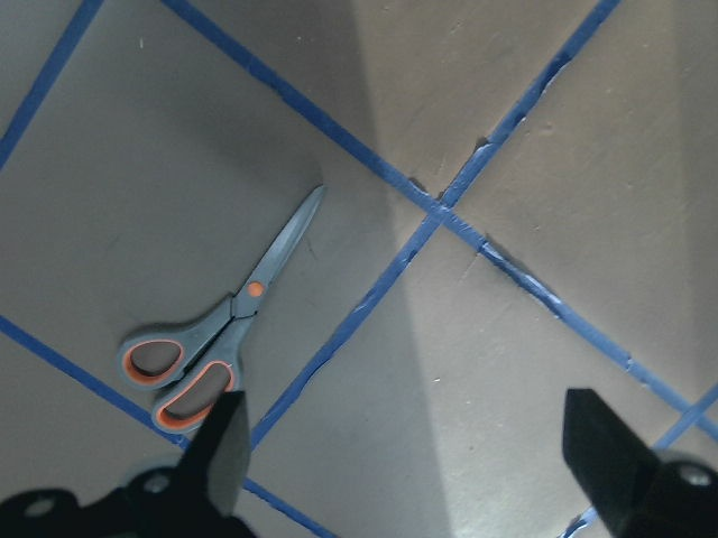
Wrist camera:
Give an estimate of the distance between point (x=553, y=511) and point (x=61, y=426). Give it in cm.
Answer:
36.1
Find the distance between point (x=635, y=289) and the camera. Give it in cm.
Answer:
35.0
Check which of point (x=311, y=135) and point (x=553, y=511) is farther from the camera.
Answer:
point (x=553, y=511)
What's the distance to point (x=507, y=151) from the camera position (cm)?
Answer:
32.7
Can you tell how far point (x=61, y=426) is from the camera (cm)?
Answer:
36.6
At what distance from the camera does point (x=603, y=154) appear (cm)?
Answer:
32.8
